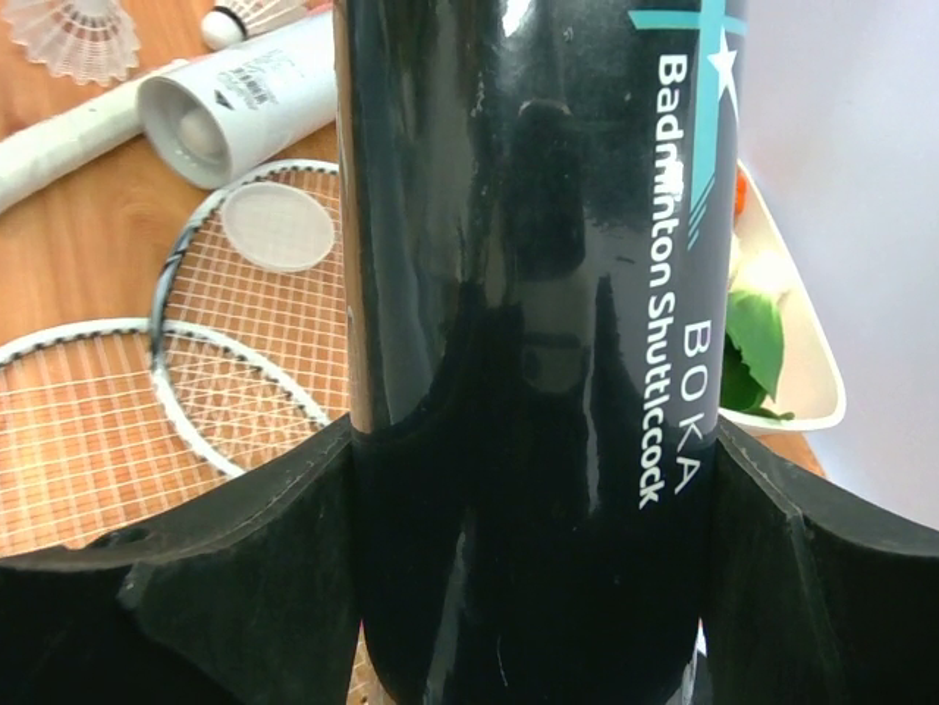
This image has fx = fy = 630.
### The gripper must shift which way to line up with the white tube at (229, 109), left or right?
left

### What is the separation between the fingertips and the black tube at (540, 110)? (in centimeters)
8.4

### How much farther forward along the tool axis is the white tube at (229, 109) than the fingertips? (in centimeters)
24.5

